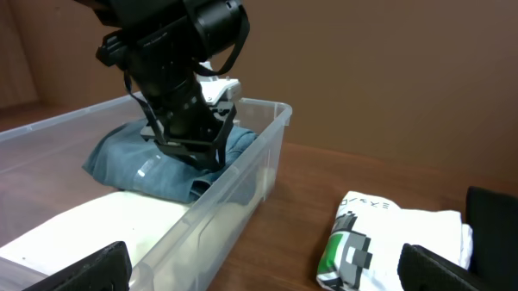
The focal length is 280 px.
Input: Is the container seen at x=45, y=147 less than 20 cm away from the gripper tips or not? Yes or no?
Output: No.
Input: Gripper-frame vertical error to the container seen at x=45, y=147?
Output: Down 6.4 cm.
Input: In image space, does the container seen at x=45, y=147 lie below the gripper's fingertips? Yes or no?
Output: No.
